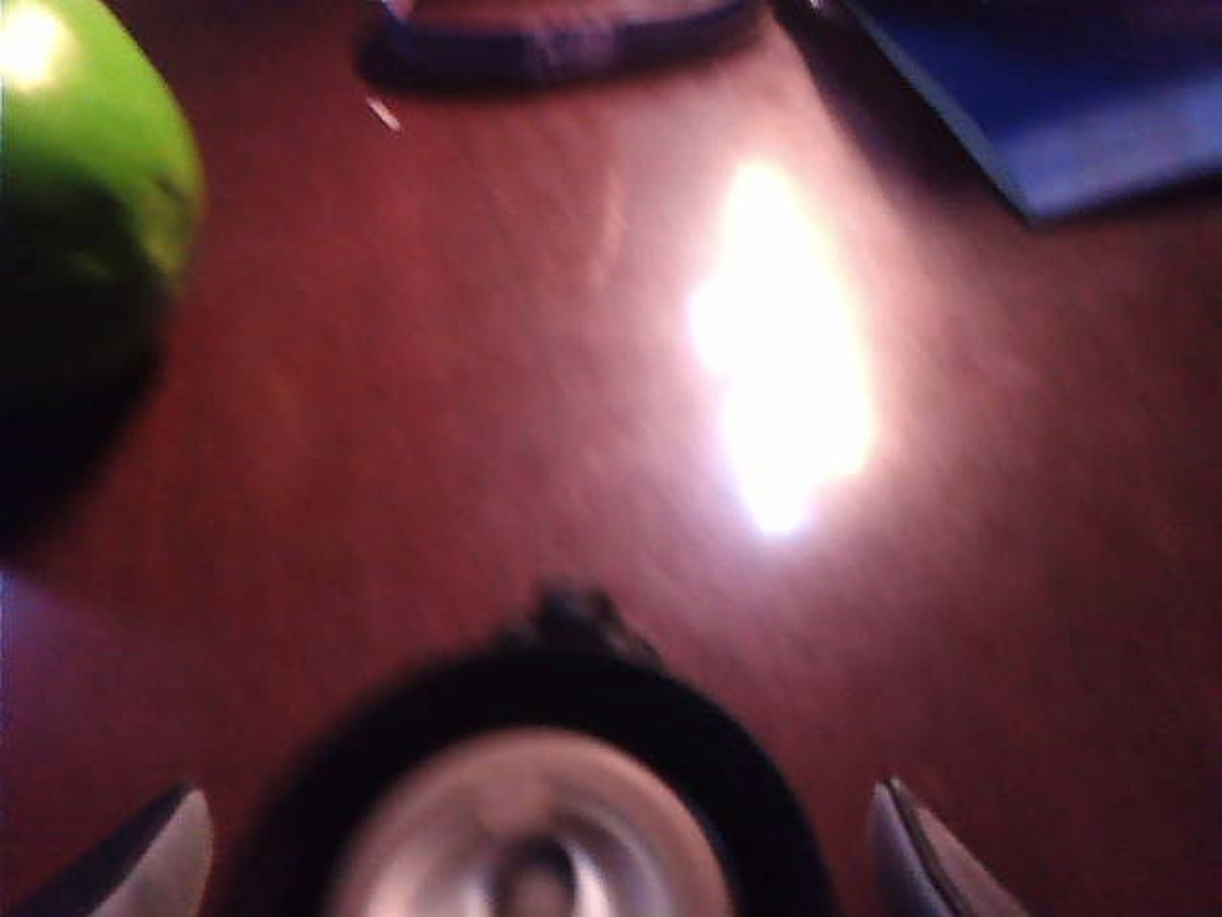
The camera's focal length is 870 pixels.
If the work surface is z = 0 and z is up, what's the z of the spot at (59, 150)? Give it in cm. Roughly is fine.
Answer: 6 cm.
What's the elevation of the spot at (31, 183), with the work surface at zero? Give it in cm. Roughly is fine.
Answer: 5 cm.
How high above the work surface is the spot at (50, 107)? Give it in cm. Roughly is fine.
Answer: 6 cm.
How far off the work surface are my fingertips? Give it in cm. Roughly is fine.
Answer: 4 cm.
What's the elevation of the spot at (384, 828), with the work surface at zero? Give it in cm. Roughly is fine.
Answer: 4 cm.
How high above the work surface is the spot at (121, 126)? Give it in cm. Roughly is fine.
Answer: 5 cm.
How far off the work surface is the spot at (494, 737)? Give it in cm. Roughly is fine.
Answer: 4 cm.
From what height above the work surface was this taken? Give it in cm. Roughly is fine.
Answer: 14 cm.
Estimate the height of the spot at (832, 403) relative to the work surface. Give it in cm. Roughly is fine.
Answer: 0 cm.
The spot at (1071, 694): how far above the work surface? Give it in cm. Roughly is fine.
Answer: 0 cm.
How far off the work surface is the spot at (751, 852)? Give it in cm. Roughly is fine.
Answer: 4 cm.
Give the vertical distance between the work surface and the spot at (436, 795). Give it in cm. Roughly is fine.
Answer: 4 cm.
